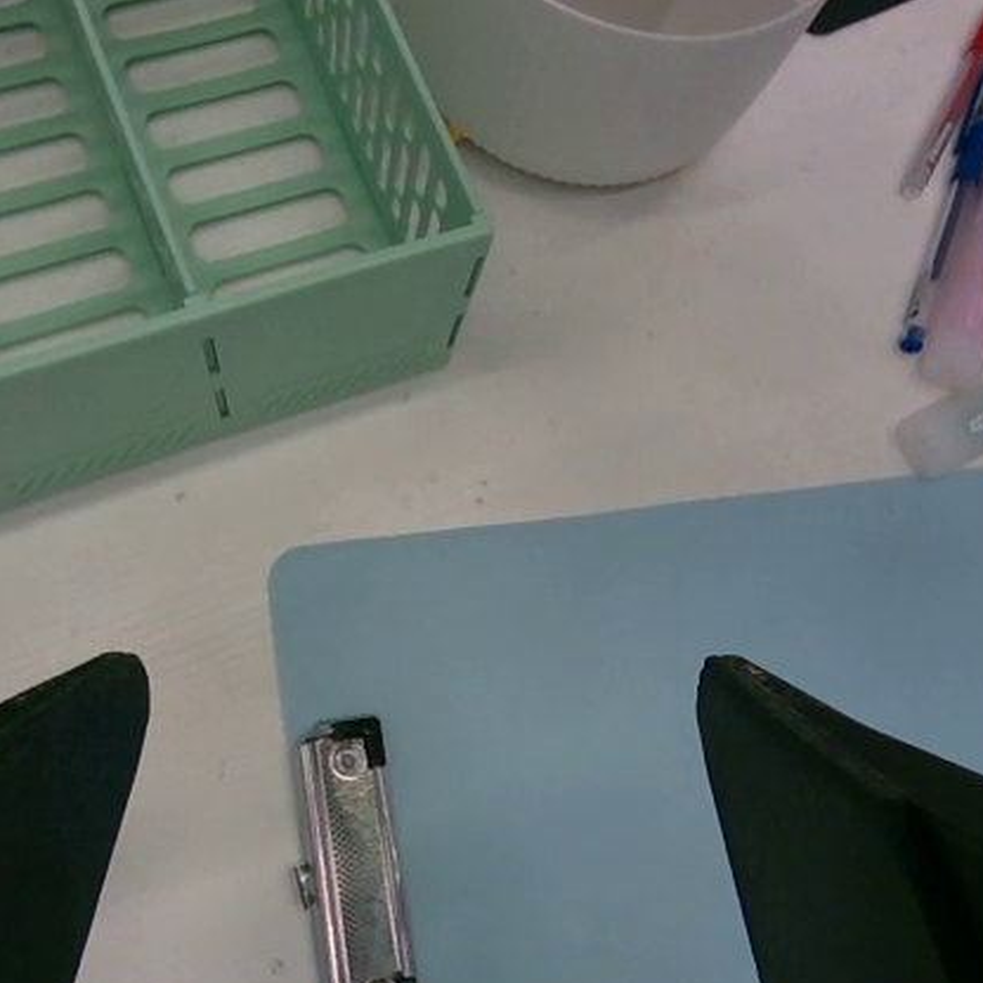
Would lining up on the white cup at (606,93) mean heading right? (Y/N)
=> Y
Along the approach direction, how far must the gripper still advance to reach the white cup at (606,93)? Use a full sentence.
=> The white cup at (606,93) lies ahead of the gripper tips, along the gripper axis, by 21.4 centimetres.
